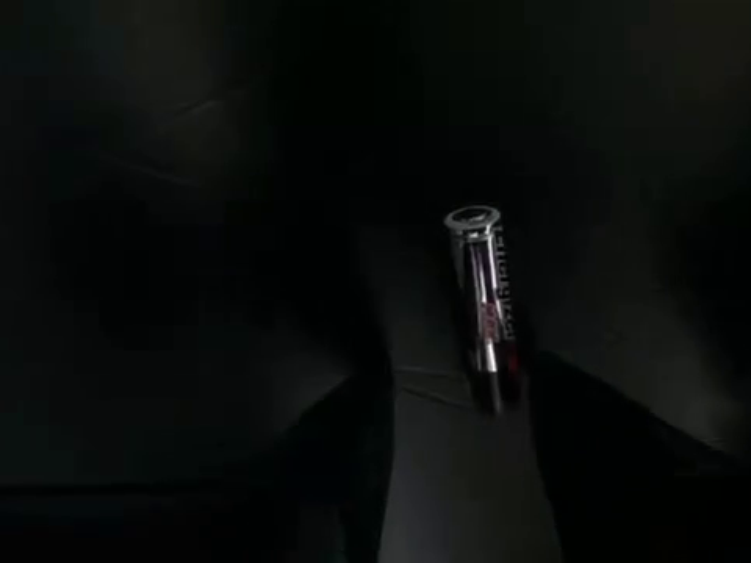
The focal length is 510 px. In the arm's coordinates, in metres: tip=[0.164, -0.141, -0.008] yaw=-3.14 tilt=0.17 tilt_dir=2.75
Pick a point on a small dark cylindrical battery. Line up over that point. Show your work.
Small dark cylindrical battery: pixel (487, 308)
Spot straight below the gripper: (452, 369)
Offset right in the image ≈ 0.004 m
Offset up in the image ≈ 0.017 m
Image right, in the arm's axes = (cos(yaw), sin(yaw)) = (cos(-3.14), sin(-3.14)) = (-1.000, -0.002)
Image up, in the arm's axes = (-sin(yaw), cos(yaw)) = (0.002, -1.000)
Move = offset right · image right + offset up · image up = 0.004 · (-1.000, -0.002) + 0.017 · (0.002, -1.000) = (-0.004, -0.017) m
Target = tip + move = (0.164, -0.141) + (-0.004, -0.017) = (0.160, -0.158) m
Distance to move = √((-0.004)² + (-0.017)²) = 0.017 m
Lined up before moving (within 0.02 m)? 0.017 < 0.02, so yes
